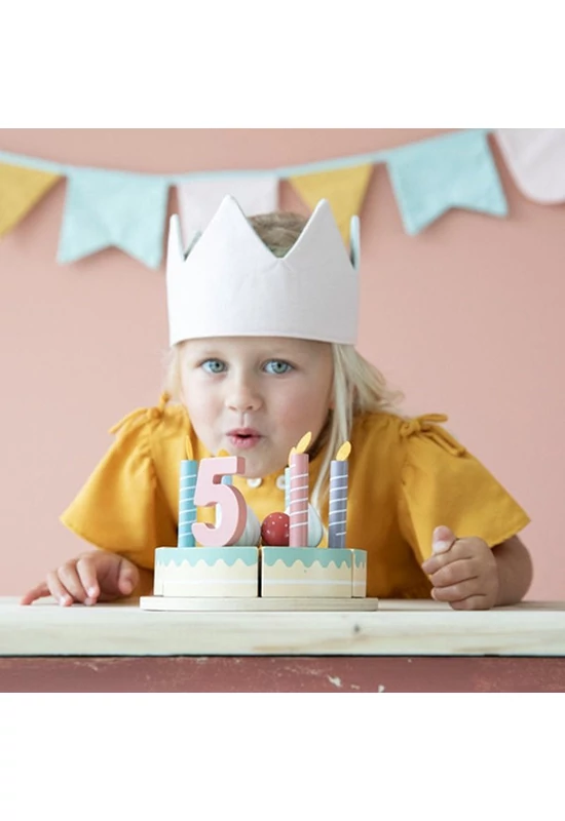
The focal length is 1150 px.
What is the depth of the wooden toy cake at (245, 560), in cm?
91.6
